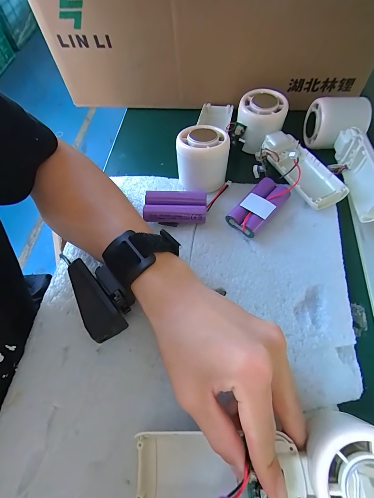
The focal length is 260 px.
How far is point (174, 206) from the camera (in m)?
0.27
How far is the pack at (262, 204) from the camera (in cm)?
27.1
